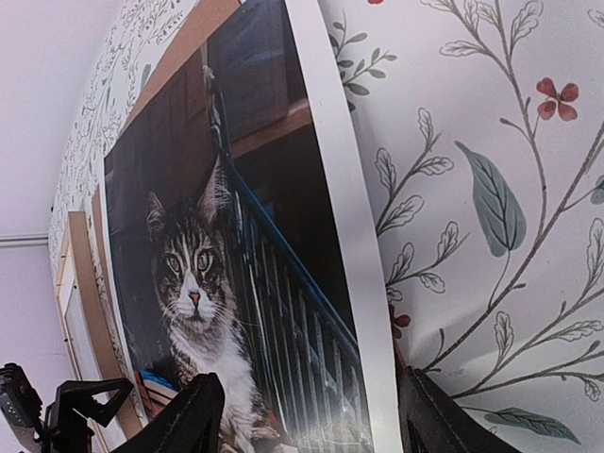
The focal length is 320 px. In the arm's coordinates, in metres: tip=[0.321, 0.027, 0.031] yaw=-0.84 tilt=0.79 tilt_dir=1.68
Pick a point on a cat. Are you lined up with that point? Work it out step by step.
Cat: pixel (193, 292)
Where the gripper would land if it went straight down: (346, 364)
Offset right in the picture ~ -0.101 m
Offset up in the picture ~ 0.014 m
Picture right, in the arm's axes = (cos(yaw), sin(yaw)) = (cos(-0.84), sin(-0.84)) = (0.667, -0.745)
Picture up, in the arm's axes = (-sin(yaw), cos(yaw)) = (0.745, 0.667)
Move = offset right * picture right + offset up * picture up = -0.101 * (0.667, -0.745) + 0.014 * (0.745, 0.667) = (-0.057, 0.085) m
Target = tip + move = (0.321, 0.027) + (-0.057, 0.085) = (0.264, 0.112) m
Distance to move = sqrt((-0.057)**2 + 0.085**2) = 0.102 m
Lined up (within 0.02 m)? 0.102 >= 0.02, so no
